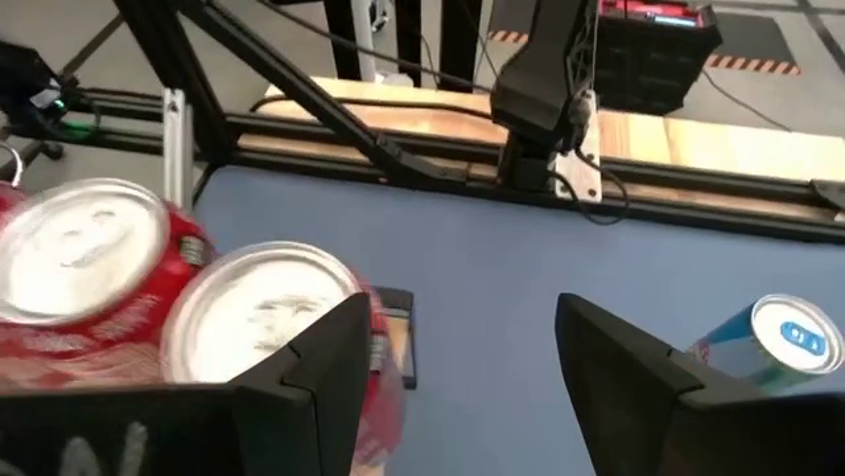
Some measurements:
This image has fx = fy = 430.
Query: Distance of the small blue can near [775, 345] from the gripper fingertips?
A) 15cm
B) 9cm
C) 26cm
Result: C) 26cm
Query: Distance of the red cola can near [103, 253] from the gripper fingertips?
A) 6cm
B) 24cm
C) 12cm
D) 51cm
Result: C) 12cm
